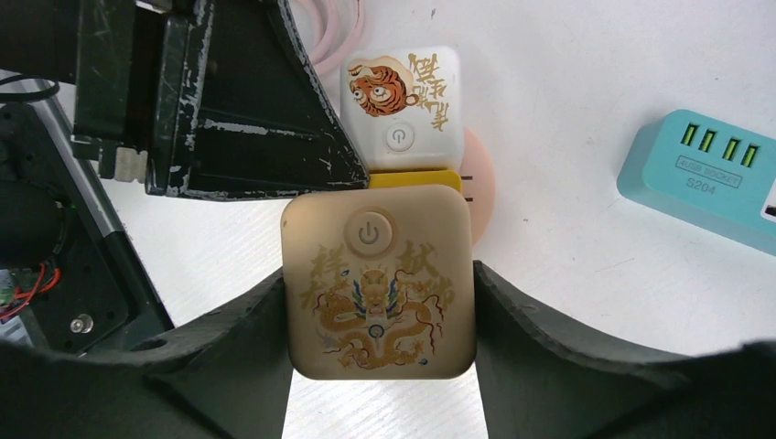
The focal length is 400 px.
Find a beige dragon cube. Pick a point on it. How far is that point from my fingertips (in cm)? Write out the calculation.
Where the fingertips would meet: pixel (380, 266), depth ~ 14.9 cm
Beige dragon cube: pixel (378, 276), depth ~ 11.7 cm
Forward = object depth - fingertip depth = 11.7 - 14.9 = -3.2 cm
Right of the fingertips ~ 0.0 cm
Down from the fingertips ~ -0.1 cm
Straight-line distance = sqrt(forward**2 + right**2 + down**2) = sqrt((-3.2)**2 + 0.0**2 + (-0.1)**2) = 3.2 cm
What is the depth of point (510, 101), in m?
0.256
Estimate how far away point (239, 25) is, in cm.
11.7
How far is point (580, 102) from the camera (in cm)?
25.0
